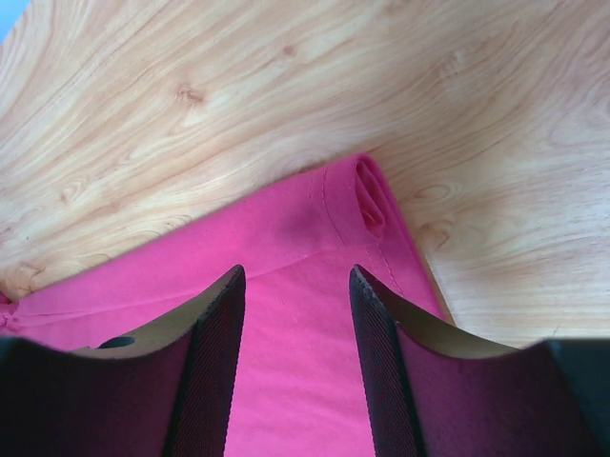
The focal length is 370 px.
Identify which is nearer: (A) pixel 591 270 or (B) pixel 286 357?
(A) pixel 591 270

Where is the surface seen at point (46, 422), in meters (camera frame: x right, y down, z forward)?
(-0.028, 0.021, 0.039)

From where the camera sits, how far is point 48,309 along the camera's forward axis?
1.054 ft

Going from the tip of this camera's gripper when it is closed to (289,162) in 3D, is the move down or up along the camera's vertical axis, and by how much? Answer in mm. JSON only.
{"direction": "up", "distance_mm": 49}

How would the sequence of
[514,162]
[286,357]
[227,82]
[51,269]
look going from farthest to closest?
[51,269] > [286,357] > [227,82] > [514,162]

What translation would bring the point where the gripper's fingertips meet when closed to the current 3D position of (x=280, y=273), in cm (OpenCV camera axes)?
(-0.9, 0.3, 3.9)

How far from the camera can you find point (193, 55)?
16.7 centimetres

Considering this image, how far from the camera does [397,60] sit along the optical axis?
12.9 centimetres

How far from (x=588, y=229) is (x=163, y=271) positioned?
208 millimetres

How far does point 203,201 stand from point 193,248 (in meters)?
0.029

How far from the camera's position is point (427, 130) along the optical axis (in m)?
0.133

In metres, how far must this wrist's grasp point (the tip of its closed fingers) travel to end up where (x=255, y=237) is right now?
0.040

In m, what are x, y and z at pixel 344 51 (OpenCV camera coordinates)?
(0.016, -0.065, 0.136)

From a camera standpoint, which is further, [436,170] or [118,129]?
[118,129]

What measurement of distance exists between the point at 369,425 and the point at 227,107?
0.181 metres

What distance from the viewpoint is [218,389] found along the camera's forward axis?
102 millimetres

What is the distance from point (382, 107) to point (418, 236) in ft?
0.173

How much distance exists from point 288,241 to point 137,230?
115 mm

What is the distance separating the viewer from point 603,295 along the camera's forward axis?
126 mm

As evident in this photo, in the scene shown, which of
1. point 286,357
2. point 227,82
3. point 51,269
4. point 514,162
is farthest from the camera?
point 51,269

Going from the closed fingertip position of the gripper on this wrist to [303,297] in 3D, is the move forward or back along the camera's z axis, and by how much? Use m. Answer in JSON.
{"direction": "forward", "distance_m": 0.039}

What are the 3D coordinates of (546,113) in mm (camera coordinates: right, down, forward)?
(78, -36, 115)

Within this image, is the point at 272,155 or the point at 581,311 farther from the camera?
the point at 272,155

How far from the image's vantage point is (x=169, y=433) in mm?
68

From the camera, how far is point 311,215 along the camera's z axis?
15.7 cm

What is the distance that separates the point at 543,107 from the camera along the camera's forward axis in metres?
0.115

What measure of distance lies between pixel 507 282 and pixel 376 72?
0.093 meters
